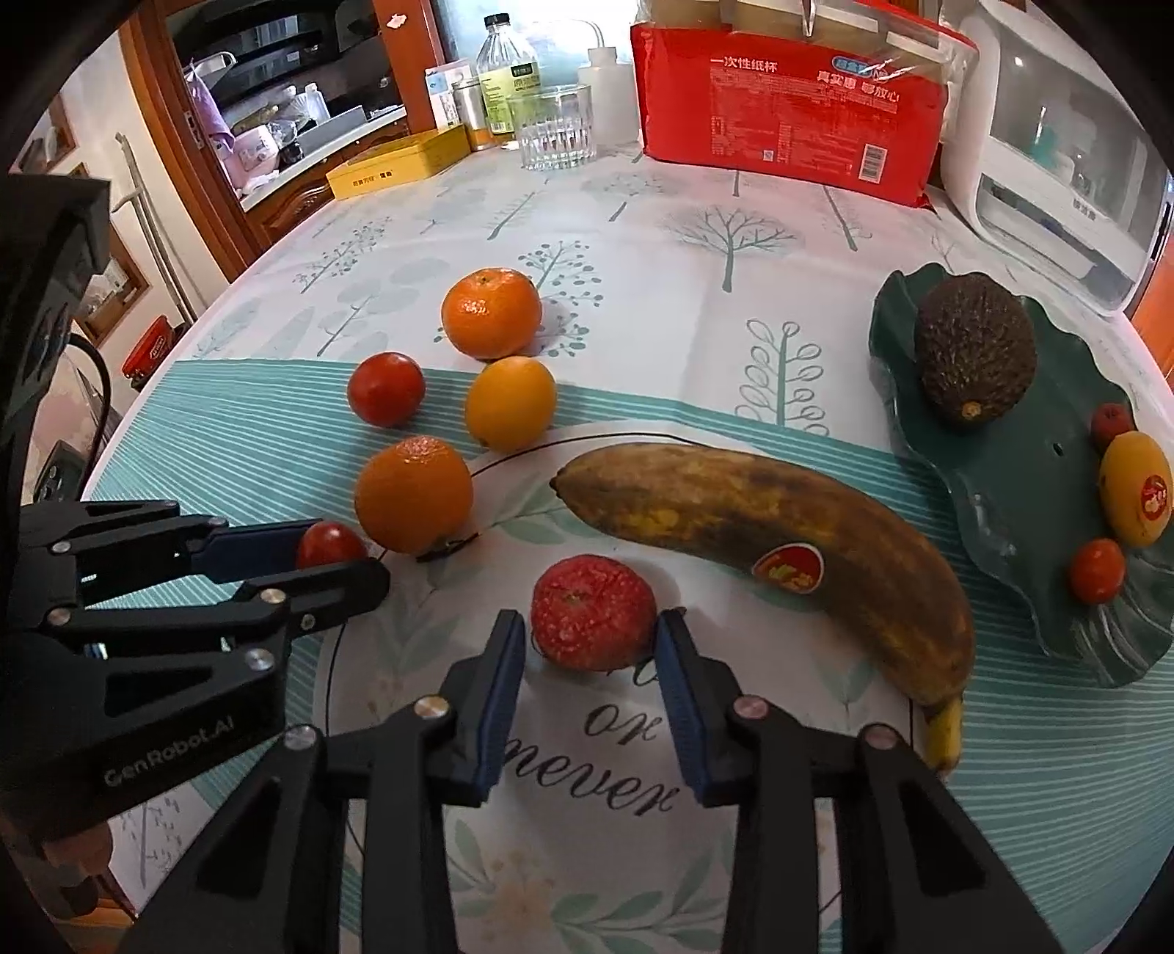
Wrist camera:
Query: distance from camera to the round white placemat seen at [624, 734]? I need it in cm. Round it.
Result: 11 cm
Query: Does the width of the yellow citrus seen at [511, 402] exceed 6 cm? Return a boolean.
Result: False
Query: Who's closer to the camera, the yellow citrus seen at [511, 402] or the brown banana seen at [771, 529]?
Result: The brown banana
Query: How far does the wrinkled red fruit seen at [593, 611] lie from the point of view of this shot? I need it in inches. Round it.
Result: 4 in
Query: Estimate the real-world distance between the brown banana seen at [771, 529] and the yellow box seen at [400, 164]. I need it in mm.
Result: 567 mm
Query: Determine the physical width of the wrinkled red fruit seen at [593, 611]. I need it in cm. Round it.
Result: 3 cm
